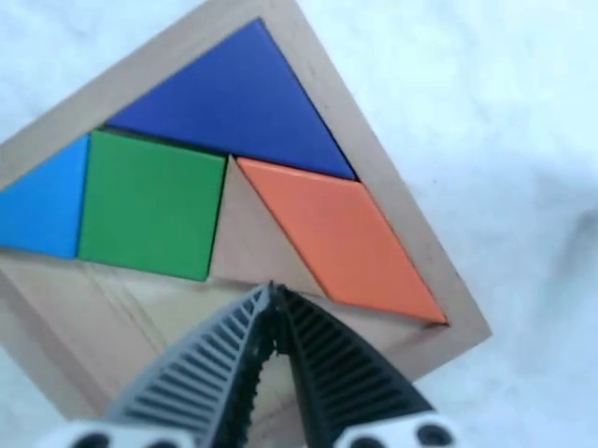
Prompt: Teleop here, how wide is the green square so I can set the jaws in cm?
Response: 3.5

Prompt: Report the depth value at the orange parallelogram. Answer in cm.
Response: 11.6

